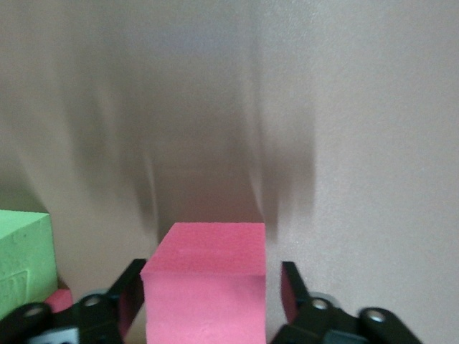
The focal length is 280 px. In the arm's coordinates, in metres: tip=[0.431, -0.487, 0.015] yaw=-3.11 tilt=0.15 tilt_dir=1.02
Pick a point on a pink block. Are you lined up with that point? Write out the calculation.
Pink block: pixel (204, 275)
Spot straight below the gripper: (214, 280)
Error right in the image ≈ 0.003 m
Error up in the image ≈ 0.027 m
Image right, in the arm's axes = (cos(yaw), sin(yaw)) = (cos(-3.11), sin(-3.11)) = (-1.000, -0.032)
Image up, in the arm's axes = (-sin(yaw), cos(yaw)) = (0.032, -1.000)
Move = error right × image right + error up × image up = 0.003 × (-1.000, -0.032) + 0.027 × (0.032, -1.000) = (-0.002, -0.027) m
New position = tip + move = (0.431, -0.487) + (-0.002, -0.027) = (0.429, -0.514) m
Length of the move = √((-0.002)² + (-0.027)²) = 0.027 m
Lined up (within 0.02 m)? 0.027 ≥ 0.02, so no
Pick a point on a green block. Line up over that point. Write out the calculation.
Green block: pixel (27, 261)
Spot straight below the gripper: (214, 280)
Error right in the image ≈ -0.120 m
Error up in the image ≈ 0.007 m
Image right, in the arm's axes = (cos(yaw), sin(yaw)) = (cos(-3.11), sin(-3.11)) = (-1.000, -0.032)
Image up, in the arm's axes = (-sin(yaw), cos(yaw)) = (0.032, -1.000)
Move = error right × image right + error up × image up = -0.120 × (-1.000, -0.032) + 0.007 × (0.032, -1.000) = (0.120, -0.003) m
New position = tip + move = (0.431, -0.487) + (0.120, -0.003) = (0.551, -0.490) m
Length of the move = √(0.120² + (-0.003)²) = 0.120 m
Lined up before moving (within 0.02 m)? 0.120 ≥ 0.02, so no
